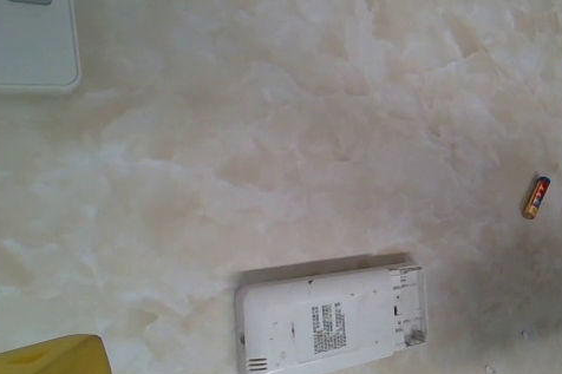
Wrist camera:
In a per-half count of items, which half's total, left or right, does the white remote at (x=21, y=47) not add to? Right.
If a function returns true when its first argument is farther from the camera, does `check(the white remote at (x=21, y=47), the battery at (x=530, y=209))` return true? No.
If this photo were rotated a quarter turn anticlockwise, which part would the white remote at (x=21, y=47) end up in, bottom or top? Bottom.
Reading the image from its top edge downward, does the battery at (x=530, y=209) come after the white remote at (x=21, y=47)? Yes.
